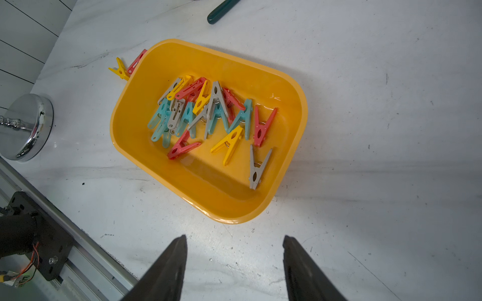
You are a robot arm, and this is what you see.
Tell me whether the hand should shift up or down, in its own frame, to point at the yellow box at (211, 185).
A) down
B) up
A
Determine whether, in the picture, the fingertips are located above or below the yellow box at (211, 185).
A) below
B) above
A
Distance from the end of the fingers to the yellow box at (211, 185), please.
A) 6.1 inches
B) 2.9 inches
A
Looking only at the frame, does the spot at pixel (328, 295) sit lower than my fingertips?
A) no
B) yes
B
